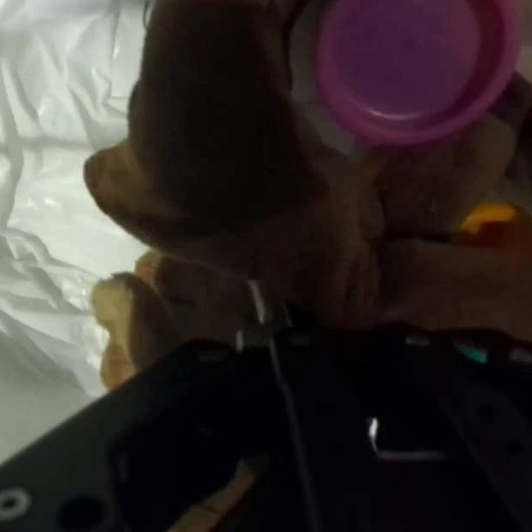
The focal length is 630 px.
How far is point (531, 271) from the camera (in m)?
0.132
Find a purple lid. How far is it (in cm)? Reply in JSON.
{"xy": [419, 46], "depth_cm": 16.3}
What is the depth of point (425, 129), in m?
0.171
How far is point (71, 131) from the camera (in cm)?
21.1
